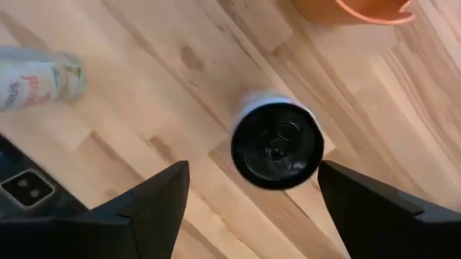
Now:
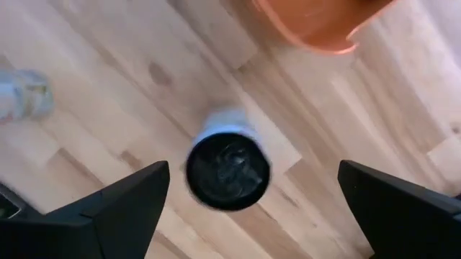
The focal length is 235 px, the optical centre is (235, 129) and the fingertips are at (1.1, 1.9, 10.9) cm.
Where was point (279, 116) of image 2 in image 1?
[313, 101]
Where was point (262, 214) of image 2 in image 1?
[290, 204]
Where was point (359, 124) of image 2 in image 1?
[398, 110]
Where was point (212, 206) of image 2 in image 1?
[256, 185]
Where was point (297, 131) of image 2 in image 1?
[331, 118]
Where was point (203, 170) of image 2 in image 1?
[249, 147]
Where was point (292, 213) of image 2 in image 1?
[321, 204]
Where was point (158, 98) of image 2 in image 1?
[188, 81]
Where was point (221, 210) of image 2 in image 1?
[264, 189]
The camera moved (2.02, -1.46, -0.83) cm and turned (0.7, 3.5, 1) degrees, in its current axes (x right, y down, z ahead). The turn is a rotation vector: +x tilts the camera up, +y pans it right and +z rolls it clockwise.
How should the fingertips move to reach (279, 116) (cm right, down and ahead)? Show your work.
In image 1: (313, 101)
Lens distortion: small
Without the rotation = (313, 101) rotated by (-0.7, -3.5, -1) degrees = (297, 103)
Disparity in x = 297 − 279 = 18 px
Pixels from centre = 297 − 235 = 62 px
Depth = (focal length × move right − pixels from centre × move ahead) / disparity = (235 × 2.02 − 62 × (-0.83)) / 18 = (474.7 − (-51.46)) / 18 = 526.16 / 18 = 29.2 cm
Right of the camera = (x − centre x) × depth / focal length = (279 − 235) × 29.2 / 235 = 5.5 cm
Down from the camera = (y − centre y) × depth / focal length = (116 − 129) × 29.2 / 235 = -1.6 cm
Offset = (right, down, depth) − fingertips = (5.5, -1.6, 29.2) − (1.1, 1.9, 10.9) = (4.4, -3.5, 18.3) cm
Between the fingers? no
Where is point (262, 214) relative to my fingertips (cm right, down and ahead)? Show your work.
In image 1: (290, 204)
Lens distortion: small
Without the rotation = (290, 204) rotated by (-0.7, -3.5, -1) degrees = (277, 205)
Disparity in x = 277 − 262 = 15 px
Pixels from centre = 277 − 235 = 42 px
Depth = (focal length × move right − pixels from centre × move ahead) / disparity = (235 × 2.02 − 42 × (-0.83)) / 15 = (474.7 − (-34.86)) / 15 = 509.56 / 15 = 34.0 cm
Right of the camera = (x − centre x) × depth / focal length = (262 − 235) × 34.0 / 235 = 3.9 cm
Down from the camera = (y − centre y) × depth / focal length = (214 − 129) × 34.0 / 235 = 12.3 cm
Offset = (right, down, depth) − fingertips = (3.9, 12.3, 34.0) − (1.1, 1.9, 10.9) = (2.8, 10.4, 23.1) cm
Between the fingers? no
